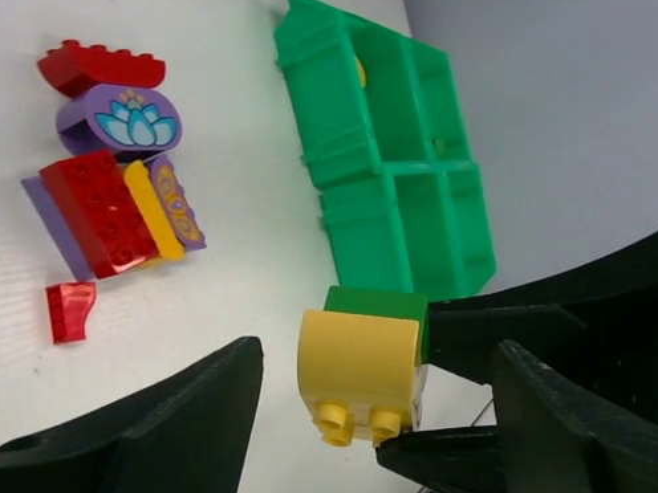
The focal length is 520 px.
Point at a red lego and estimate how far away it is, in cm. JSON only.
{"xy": [89, 192], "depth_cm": 26.3}
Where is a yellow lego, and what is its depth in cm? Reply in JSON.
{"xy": [358, 361], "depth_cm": 13.5}
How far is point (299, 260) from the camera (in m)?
0.46
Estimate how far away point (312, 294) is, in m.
0.47
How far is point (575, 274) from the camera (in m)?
0.19
